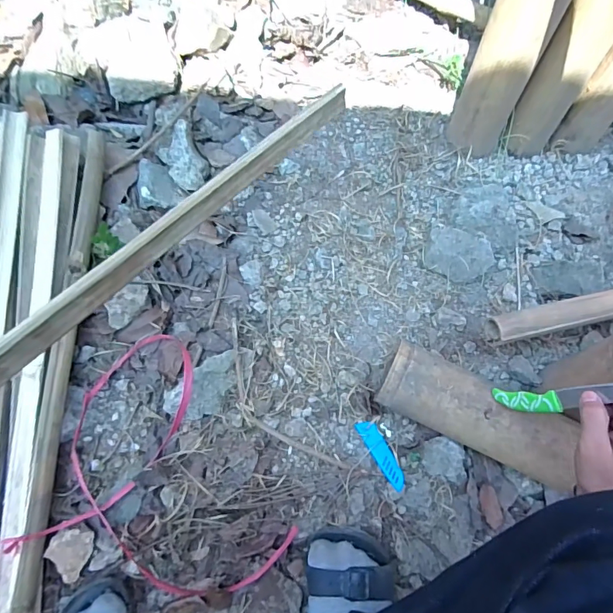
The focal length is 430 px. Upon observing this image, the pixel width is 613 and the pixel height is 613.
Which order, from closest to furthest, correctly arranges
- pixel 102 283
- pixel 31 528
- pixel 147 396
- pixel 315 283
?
pixel 102 283
pixel 31 528
pixel 147 396
pixel 315 283

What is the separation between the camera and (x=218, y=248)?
703mm

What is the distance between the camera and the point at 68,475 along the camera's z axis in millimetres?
565

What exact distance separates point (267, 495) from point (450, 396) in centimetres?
26.6

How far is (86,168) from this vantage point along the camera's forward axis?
685mm

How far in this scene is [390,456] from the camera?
56.7cm

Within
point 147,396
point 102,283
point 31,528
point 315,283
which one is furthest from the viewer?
point 315,283

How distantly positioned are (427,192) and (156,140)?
468 mm

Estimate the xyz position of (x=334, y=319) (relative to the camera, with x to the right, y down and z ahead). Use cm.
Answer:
(4.3, 2.0, 65.3)

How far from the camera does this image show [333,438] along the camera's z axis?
23.26 inches

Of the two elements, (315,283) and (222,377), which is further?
(315,283)

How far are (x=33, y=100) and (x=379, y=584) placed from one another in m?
0.92

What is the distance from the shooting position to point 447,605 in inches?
12.07

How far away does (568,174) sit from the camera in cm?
73.3

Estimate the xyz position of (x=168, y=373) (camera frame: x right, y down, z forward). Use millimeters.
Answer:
(-193, 96, 627)

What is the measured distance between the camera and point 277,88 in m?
0.83

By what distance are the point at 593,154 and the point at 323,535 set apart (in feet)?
2.56

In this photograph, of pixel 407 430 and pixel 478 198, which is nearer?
pixel 407 430

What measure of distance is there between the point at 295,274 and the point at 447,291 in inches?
9.42

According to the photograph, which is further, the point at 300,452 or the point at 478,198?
the point at 478,198

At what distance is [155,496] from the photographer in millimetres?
552

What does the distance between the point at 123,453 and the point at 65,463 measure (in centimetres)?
6.6

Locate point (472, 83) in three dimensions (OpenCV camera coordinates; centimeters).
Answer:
(24.9, -33.4, 63.7)
